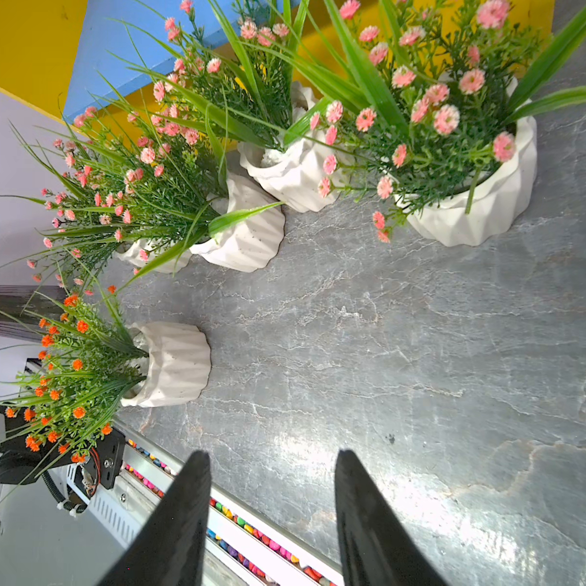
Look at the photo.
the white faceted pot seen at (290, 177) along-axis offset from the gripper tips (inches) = 9.2
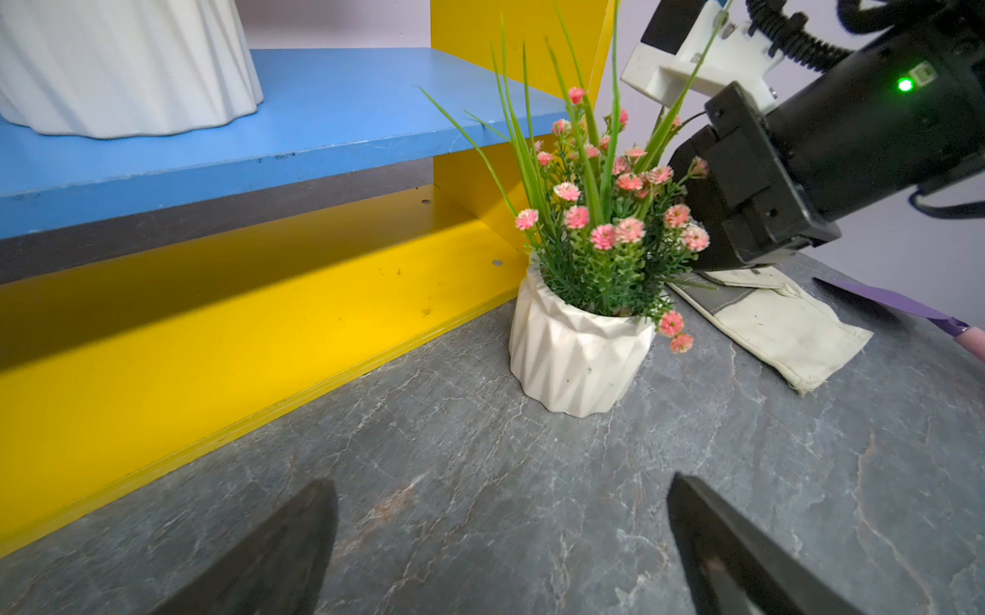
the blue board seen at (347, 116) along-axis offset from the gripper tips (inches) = 5.3
